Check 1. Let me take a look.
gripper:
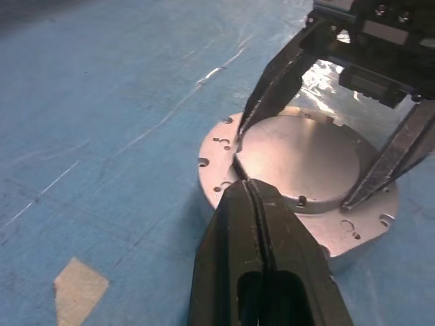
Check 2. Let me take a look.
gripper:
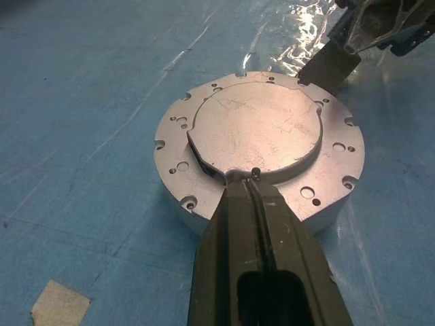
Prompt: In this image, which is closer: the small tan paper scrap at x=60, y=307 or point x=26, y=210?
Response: Going with the small tan paper scrap at x=60, y=307.

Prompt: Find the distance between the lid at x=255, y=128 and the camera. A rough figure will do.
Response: The camera is 121 mm from the lid at x=255, y=128.

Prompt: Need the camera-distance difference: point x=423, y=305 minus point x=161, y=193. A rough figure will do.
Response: Roughly -46 mm.

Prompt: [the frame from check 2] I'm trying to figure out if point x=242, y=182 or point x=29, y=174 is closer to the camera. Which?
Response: Point x=242, y=182 is closer.

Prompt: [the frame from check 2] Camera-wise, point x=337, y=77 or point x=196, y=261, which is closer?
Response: Point x=196, y=261 is closest.

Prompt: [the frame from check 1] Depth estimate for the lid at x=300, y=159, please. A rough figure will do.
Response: The lid at x=300, y=159 sits about 122 mm away.

